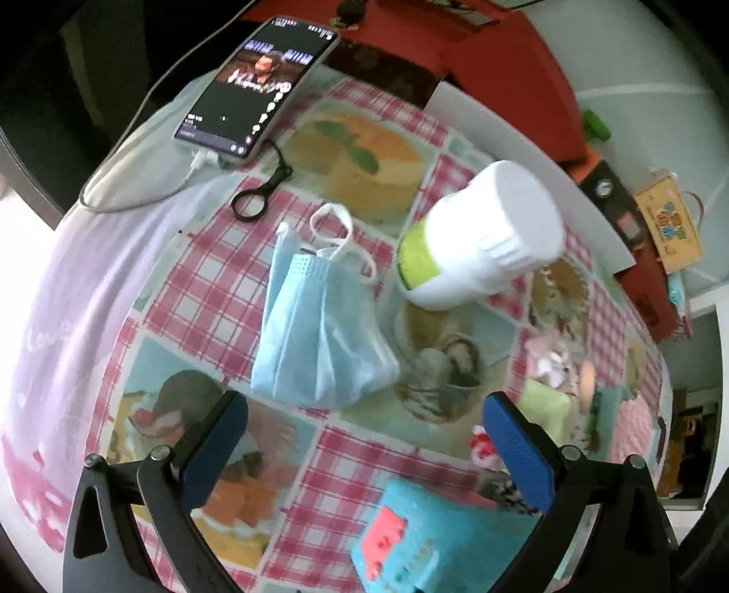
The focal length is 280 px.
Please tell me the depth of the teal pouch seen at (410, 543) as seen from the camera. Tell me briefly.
About 9.1 cm.

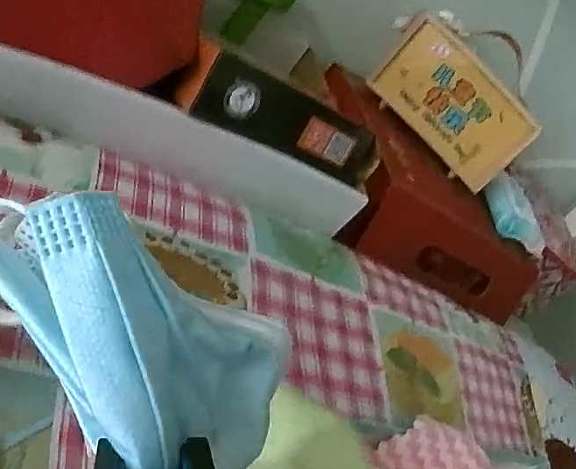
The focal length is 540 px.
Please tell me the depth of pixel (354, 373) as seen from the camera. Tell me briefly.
About 39.8 cm.

